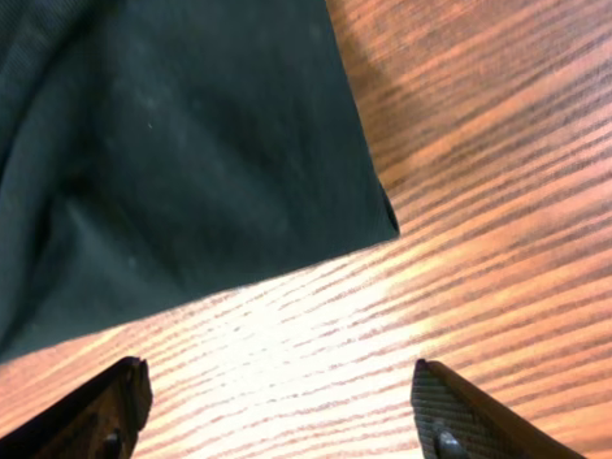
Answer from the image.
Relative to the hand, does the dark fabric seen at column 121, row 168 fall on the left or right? That's left.
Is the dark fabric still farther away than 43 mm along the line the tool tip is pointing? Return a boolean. True
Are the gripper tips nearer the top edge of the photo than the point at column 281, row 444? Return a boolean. True.
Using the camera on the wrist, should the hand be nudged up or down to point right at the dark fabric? Looks like up.
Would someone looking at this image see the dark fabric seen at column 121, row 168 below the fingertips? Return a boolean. False.
